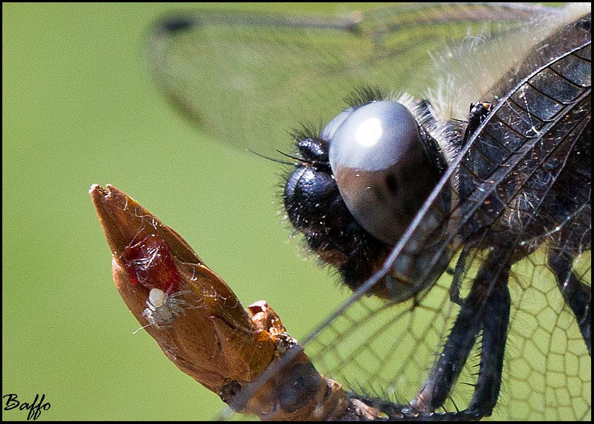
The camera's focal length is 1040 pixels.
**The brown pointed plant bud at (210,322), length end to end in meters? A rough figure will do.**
0.01 m

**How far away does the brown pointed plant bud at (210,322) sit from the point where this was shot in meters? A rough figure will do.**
0.03 m

